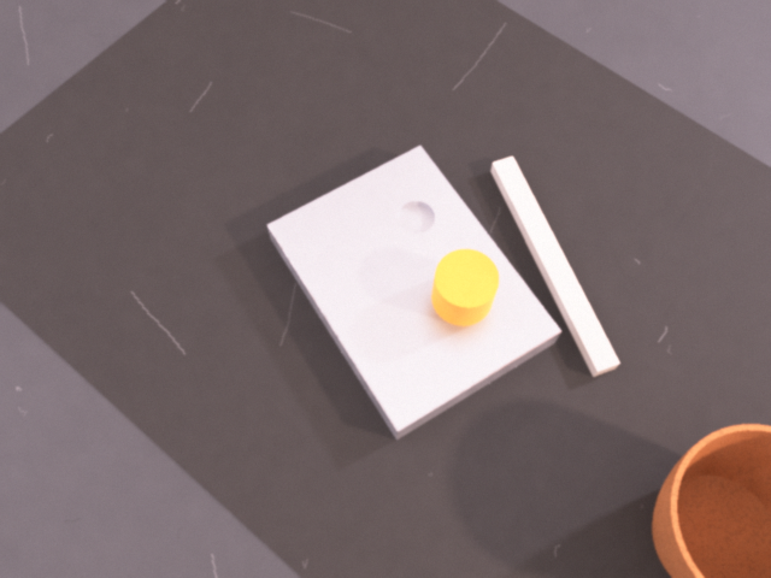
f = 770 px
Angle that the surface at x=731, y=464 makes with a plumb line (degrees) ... 14°
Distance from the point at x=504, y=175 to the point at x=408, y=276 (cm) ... 6 cm
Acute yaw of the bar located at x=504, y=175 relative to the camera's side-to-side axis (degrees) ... 70°
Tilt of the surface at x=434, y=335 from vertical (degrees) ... 90°
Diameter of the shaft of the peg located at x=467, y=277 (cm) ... 2 cm
